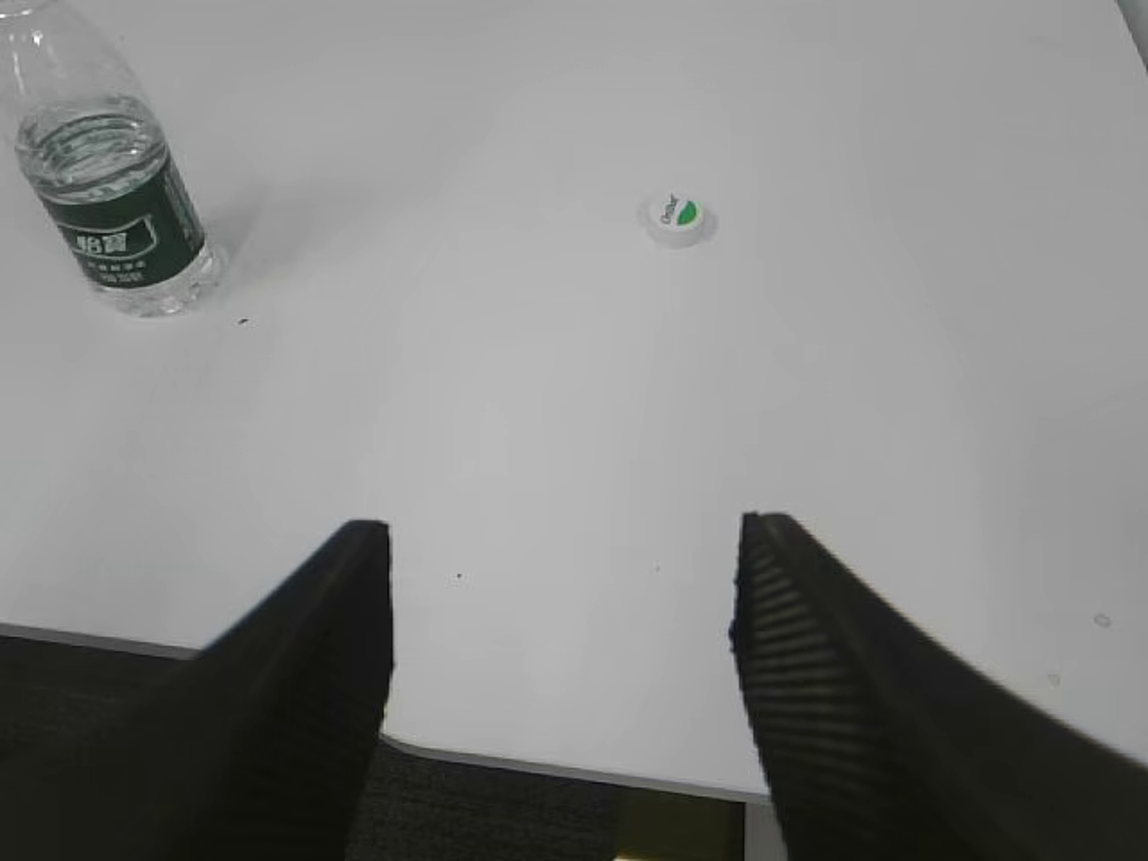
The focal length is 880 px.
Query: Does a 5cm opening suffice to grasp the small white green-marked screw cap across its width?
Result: yes
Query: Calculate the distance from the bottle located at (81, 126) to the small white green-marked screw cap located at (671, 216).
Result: 28.0cm
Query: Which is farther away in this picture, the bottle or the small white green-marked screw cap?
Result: the small white green-marked screw cap
